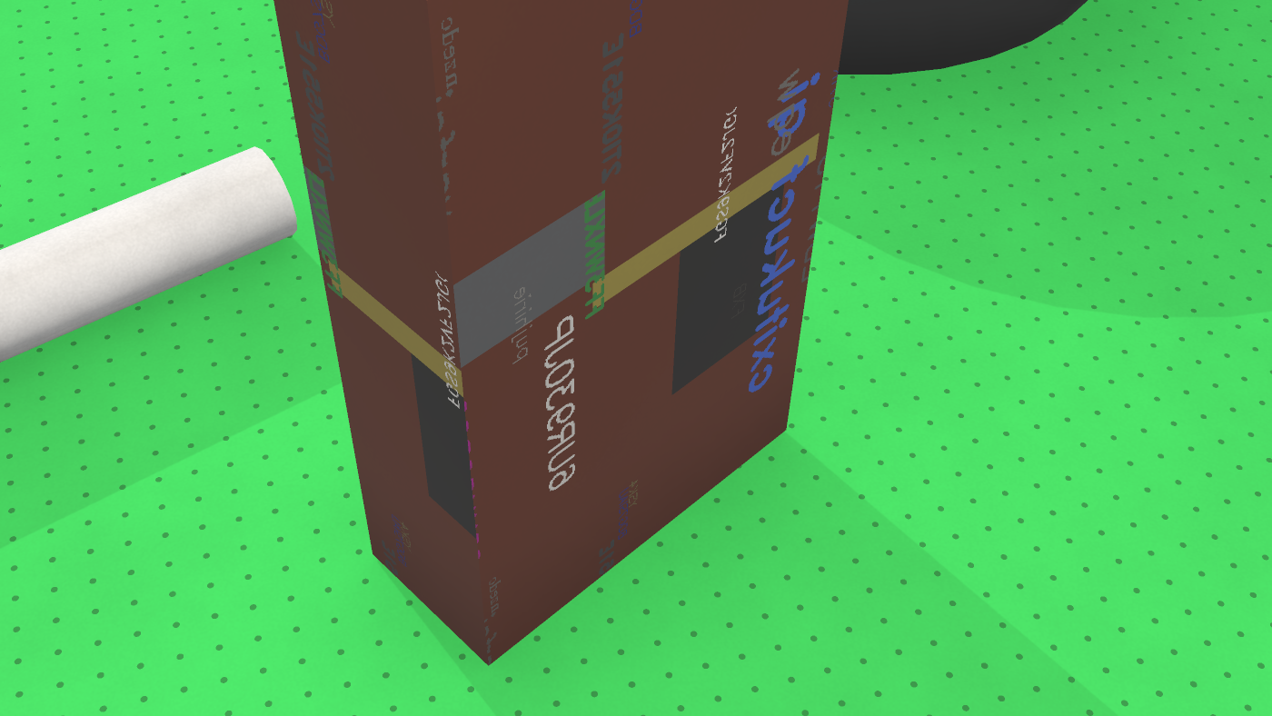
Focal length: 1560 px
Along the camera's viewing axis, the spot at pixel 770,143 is 0.295m out.
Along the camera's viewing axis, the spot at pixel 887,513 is 0.363m out.
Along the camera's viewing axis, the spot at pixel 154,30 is 0.481m out.
